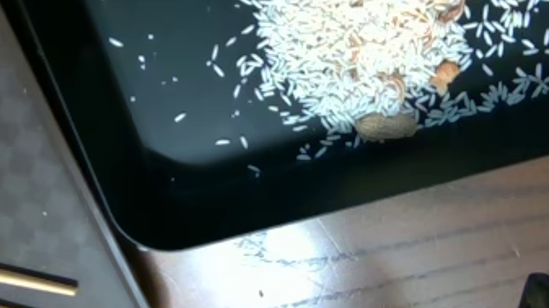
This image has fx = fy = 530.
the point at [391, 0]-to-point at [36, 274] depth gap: 2.1 inches
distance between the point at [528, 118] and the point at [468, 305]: 4.3 inches
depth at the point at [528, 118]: 9.8 inches
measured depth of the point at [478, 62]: 9.7 inches
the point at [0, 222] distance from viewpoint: 10.8 inches
